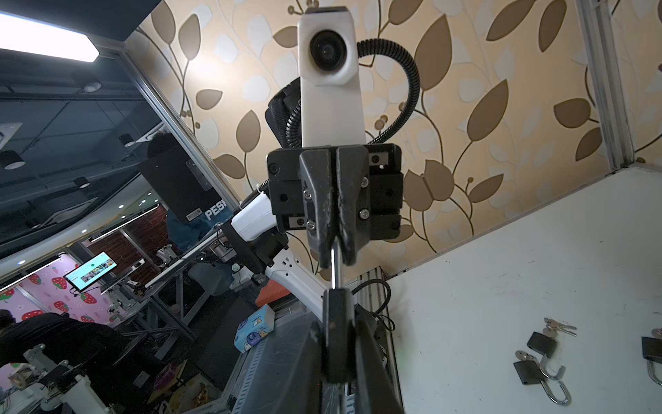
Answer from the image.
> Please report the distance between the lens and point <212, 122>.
68.9 centimeters
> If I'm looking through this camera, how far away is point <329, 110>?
16.3 centimeters
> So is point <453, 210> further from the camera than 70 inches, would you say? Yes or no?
no
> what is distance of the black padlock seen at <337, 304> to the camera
8.7 centimeters
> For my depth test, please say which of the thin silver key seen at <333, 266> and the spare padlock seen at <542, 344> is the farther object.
the spare padlock
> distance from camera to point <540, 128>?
63.8 centimeters
